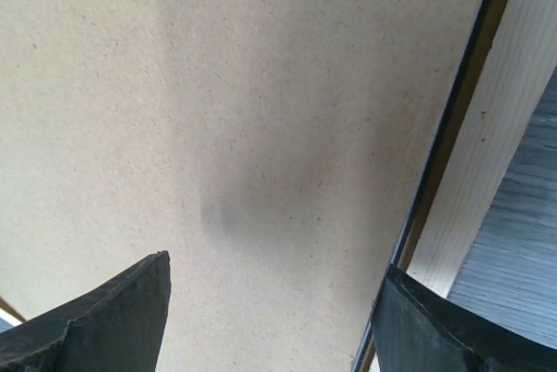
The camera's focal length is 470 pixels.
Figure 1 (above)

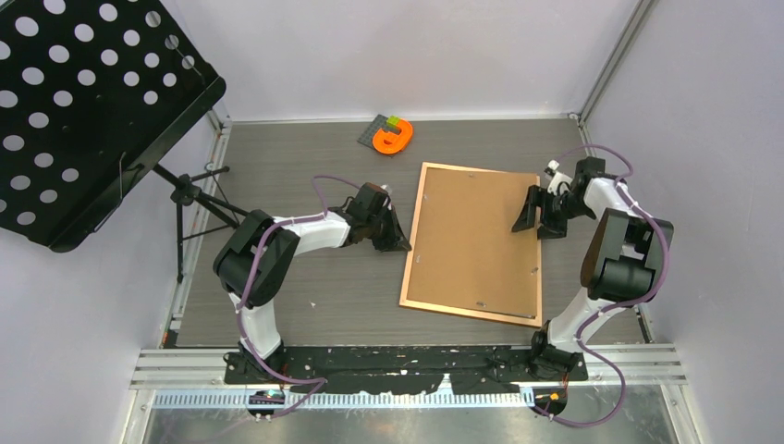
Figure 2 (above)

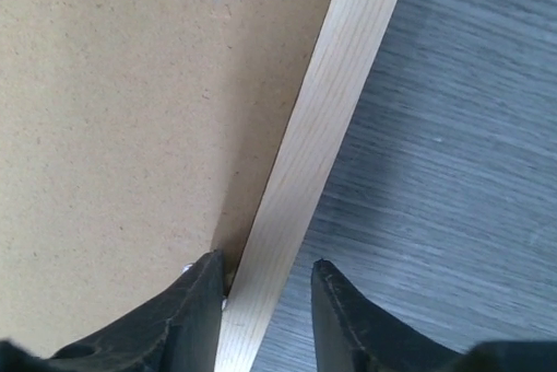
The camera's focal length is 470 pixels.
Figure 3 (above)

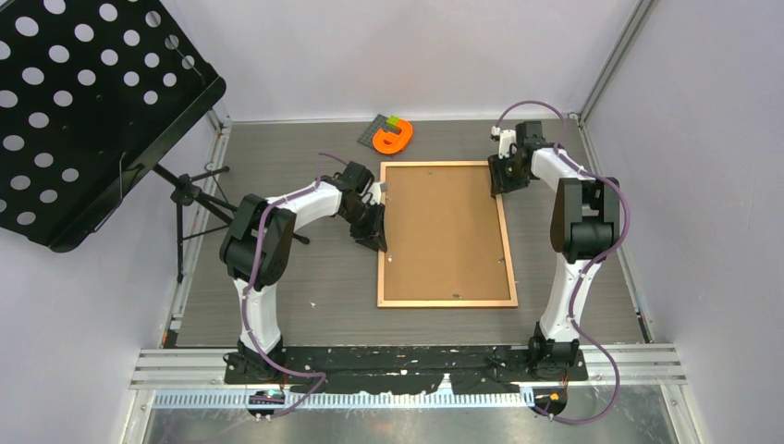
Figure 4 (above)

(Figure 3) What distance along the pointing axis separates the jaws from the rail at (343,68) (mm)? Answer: 22
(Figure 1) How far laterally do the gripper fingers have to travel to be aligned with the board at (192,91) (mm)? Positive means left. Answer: 27
